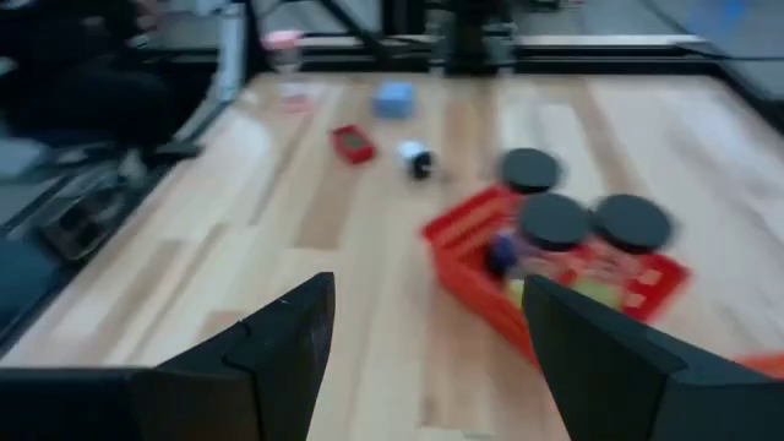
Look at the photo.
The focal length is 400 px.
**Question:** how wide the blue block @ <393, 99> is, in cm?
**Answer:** Approximately 5.1 centimeters

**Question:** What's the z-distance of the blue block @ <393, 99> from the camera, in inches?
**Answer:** Approximately 20.9 inches

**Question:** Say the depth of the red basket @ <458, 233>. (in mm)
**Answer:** Approximately 327 millimeters

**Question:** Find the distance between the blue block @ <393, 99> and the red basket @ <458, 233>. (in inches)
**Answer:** Approximately 10.7 inches

